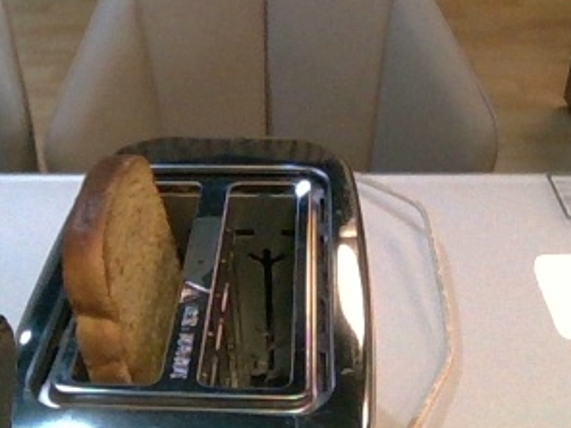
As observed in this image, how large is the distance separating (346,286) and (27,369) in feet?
0.454

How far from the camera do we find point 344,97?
2.971 feet

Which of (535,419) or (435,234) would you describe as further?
(435,234)

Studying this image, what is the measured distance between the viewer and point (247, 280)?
439 millimetres

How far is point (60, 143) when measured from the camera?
80.7 centimetres

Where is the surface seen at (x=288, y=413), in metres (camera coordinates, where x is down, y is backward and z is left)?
(0.073, -0.286, -0.001)

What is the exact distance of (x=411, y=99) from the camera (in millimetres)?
868

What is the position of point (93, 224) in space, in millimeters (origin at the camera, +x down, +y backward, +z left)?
(4, -315, 79)

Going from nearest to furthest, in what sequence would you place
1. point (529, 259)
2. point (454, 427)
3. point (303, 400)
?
point (303, 400)
point (454, 427)
point (529, 259)

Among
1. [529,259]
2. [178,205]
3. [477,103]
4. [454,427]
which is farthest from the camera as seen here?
[477,103]

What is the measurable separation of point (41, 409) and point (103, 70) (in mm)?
597

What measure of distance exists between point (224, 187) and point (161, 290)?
0.075 metres

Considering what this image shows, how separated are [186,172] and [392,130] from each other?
0.513m

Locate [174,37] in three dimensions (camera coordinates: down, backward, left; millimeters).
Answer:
(-205, -878, 128)

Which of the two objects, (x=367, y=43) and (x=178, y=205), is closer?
(x=178, y=205)

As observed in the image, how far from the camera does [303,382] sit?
29.8 centimetres

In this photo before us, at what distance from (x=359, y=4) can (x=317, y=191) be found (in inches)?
20.68

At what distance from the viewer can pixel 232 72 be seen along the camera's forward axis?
0.911 m

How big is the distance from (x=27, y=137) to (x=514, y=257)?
541 mm

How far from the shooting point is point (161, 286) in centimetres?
36.3

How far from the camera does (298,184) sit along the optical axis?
412 millimetres

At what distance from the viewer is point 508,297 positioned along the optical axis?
2.031ft

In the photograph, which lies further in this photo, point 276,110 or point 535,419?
point 276,110
